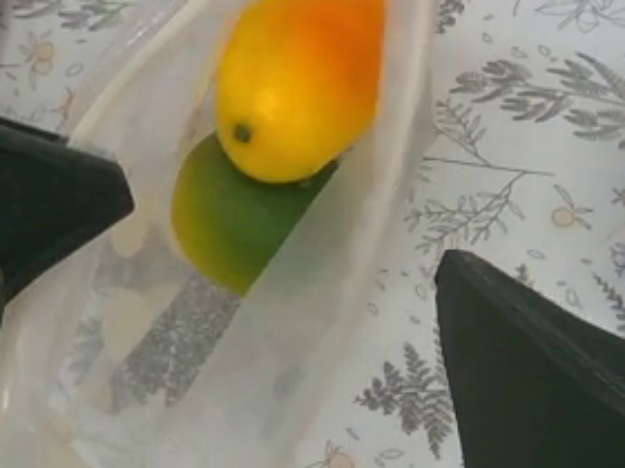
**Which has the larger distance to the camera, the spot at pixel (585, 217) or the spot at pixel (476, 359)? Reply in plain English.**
The spot at pixel (585, 217) is the more distant one.

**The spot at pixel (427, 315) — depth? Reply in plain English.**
I'd estimate 15.1 inches.

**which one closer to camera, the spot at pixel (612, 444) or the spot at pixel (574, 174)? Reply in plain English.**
The spot at pixel (612, 444).

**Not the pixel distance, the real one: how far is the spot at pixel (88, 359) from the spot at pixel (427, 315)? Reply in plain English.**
They're about 6.2 inches apart.

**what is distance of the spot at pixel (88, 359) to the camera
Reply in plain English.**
About 16.1 inches from the camera.

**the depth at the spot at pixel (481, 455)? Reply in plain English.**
5.2 inches from the camera.

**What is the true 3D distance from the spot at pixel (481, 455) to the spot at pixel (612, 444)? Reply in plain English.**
Estimated: 1.8 inches.

